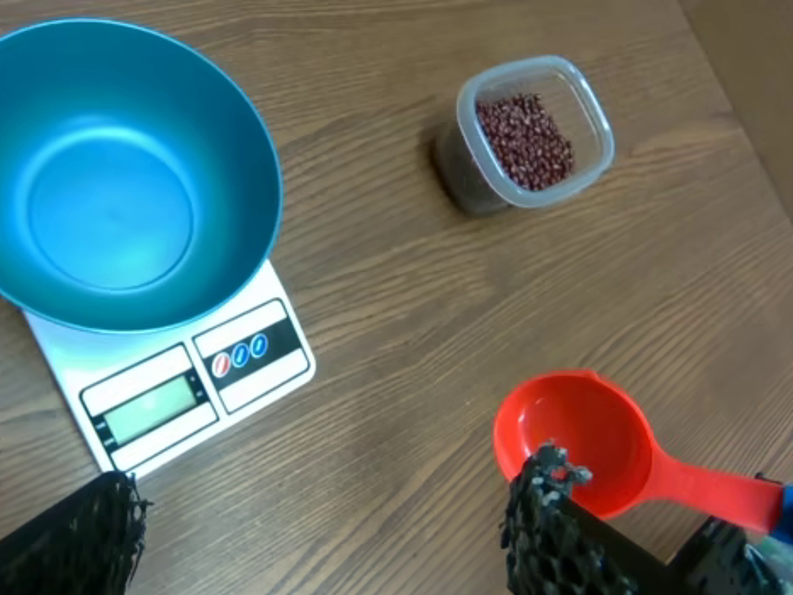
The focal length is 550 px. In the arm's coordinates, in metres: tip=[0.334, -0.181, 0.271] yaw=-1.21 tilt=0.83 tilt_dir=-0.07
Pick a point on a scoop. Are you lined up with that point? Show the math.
Scoop: at (568, 407)
Where the gripper would land if it went straight down: (137, 474)
Gap right in the picture: about 0.160 m
Gap up in the picture: about 0.033 m
Picture right, in the arm's axes = (cos(yaw), sin(yaw)) = (cos(-1.21), sin(-1.21)) = (0.353, -0.936)
Picture up, in the arm's axes = (-sin(yaw), cos(yaw)) = (0.936, 0.353)
Move = gap right * picture right + gap up * picture up = 0.160 * (0.353, -0.936) + 0.033 * (0.936, 0.353) = (0.087, -0.138) m
Goal = tip + move = (0.334, -0.181) + (0.087, -0.138) = (0.421, -0.319) m
Length of the move = sqrt(0.087^2 + (-0.138)^2) = 0.163 m
Lined up (within 0.02 m)? 0.163 >= 0.02, so no
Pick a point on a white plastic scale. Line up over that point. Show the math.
White plastic scale: at (160, 388)
Where the gripper would land if it went straight down: (137, 474)
Gap right in the picture: about 0.005 m
Gap up in the picture: about 0.051 m
Picture right, in the arm's axes = (cos(yaw), sin(yaw)) = (cos(-1.21), sin(-1.21)) = (0.353, -0.936)
Picture up, in the arm's axes = (-sin(yaw), cos(yaw)) = (0.936, 0.353)
Move = gap right * picture right + gap up * picture up = 0.005 * (0.353, -0.936) + 0.051 * (0.936, 0.353) = (0.050, 0.013) m
Goal = tip + move = (0.334, -0.181) + (0.050, 0.013) = (0.384, -0.168) m
Length of the move = sqrt(0.050^2 + 0.013^2) = 0.052 m
Lined up already (within 0.02 m)? 0.052 >= 0.02, so no
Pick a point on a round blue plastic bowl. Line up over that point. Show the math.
Round blue plastic bowl: at (102, 170)
Where the gripper would land if it went straight down: (137, 474)
Gap right in the picture: about -0.044 m
Gap up in the picture: about 0.176 m
Picture right, in the arm's axes = (cos(yaw), sin(yaw)) = (cos(-1.21), sin(-1.21)) = (0.353, -0.936)
Picture up, in the arm's axes = (-sin(yaw), cos(yaw)) = (0.936, 0.353)
Move = gap right * picture right + gap up * picture up = -0.044 * (0.353, -0.936) + 0.176 * (0.936, 0.353) = (0.149, 0.103) m
Goal = tip + move = (0.334, -0.181) + (0.149, 0.103) = (0.483, -0.078) m
Length of the move = sqrt(0.149^2 + 0.103^2) = 0.181 m
Lined up already (within 0.02 m)? 0.181 >= 0.02, so no
